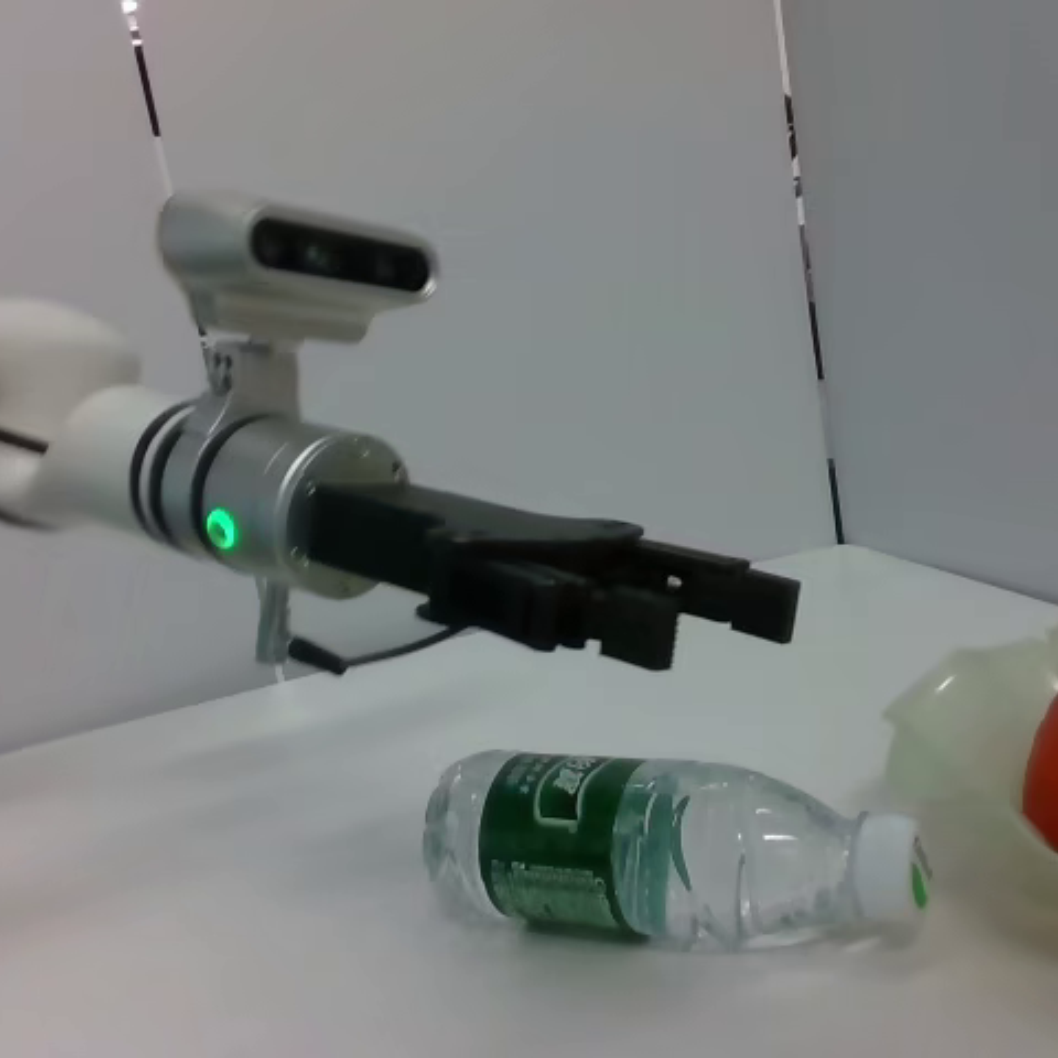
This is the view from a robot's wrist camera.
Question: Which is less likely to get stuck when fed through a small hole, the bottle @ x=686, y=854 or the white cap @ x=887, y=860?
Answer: the white cap

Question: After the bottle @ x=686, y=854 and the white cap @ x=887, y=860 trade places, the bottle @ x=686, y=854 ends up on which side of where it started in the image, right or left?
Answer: right

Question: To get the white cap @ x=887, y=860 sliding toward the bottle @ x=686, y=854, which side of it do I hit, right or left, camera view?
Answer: right

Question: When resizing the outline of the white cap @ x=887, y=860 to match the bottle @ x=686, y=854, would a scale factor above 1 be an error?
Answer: no

